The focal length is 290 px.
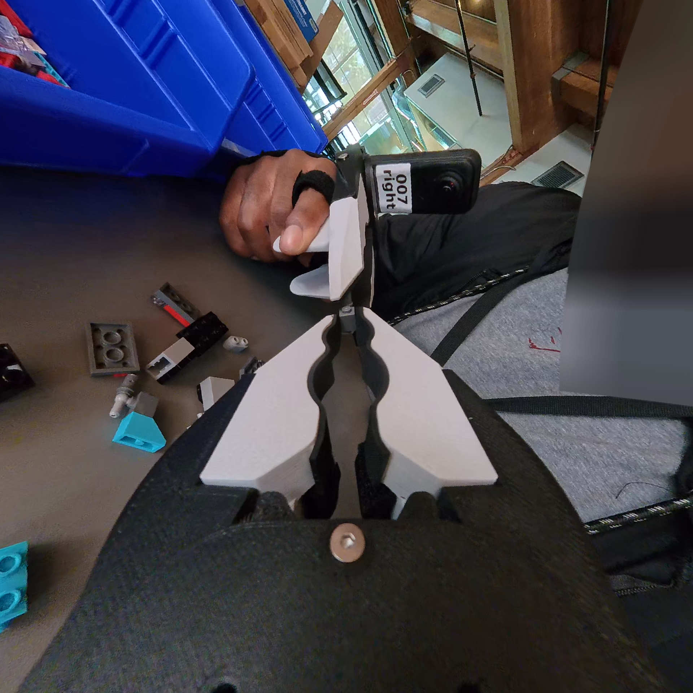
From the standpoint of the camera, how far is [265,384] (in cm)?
9.0

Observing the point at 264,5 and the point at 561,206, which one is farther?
the point at 264,5

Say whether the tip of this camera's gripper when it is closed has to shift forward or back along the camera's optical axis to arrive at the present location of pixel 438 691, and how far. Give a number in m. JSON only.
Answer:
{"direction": "back", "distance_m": 0.116}

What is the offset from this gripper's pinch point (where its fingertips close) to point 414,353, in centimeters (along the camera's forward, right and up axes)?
(-4.9, 2.4, -1.9)

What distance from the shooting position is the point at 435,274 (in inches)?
14.33

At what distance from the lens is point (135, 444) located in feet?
0.376

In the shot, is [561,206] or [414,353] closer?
[414,353]

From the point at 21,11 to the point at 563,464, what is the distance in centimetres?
44.8

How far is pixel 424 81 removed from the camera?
4.972 m

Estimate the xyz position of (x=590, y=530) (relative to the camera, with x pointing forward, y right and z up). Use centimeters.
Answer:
(18.2, 15.3, -11.5)

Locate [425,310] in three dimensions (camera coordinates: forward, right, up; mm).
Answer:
(325, 88, 40)

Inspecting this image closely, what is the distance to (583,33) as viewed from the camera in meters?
2.882

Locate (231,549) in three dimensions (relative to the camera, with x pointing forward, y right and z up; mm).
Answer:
(49, -20, -35)

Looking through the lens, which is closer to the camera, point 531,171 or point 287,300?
point 287,300

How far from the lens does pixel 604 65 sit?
2339 millimetres

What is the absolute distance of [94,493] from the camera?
0.100 meters

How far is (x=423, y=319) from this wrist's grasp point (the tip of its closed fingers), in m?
0.217

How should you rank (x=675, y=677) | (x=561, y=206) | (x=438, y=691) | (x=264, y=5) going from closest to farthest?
(x=438, y=691) → (x=675, y=677) → (x=561, y=206) → (x=264, y=5)

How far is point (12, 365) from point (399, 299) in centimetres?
35.5

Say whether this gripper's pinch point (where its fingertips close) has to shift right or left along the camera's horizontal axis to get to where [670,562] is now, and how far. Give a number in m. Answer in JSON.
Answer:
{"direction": "right", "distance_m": 0.187}

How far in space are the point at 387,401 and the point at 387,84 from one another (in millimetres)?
6707

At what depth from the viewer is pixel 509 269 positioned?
0.309 metres

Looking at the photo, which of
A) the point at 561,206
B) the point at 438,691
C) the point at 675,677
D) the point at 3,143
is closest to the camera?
the point at 438,691

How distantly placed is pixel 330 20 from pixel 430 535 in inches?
74.65

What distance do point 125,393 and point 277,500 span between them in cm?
9.7

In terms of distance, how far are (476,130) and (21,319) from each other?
5.591 m

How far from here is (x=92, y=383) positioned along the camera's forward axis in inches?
4.56
